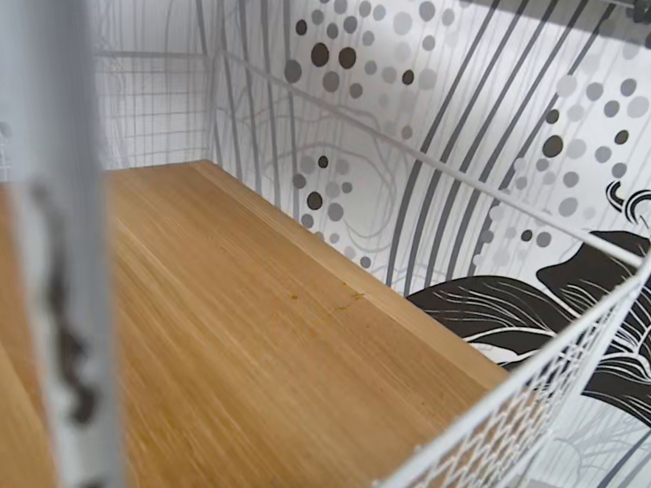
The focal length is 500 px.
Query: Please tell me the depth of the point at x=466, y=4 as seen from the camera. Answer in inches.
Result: 14.2 inches
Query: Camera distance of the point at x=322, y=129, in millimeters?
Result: 424 millimeters
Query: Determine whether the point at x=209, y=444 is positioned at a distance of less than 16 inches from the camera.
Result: yes
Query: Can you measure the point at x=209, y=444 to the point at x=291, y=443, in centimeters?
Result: 2.9 centimeters
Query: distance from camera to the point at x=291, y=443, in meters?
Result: 0.179 meters
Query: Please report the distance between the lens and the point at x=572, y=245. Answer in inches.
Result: 16.1 inches
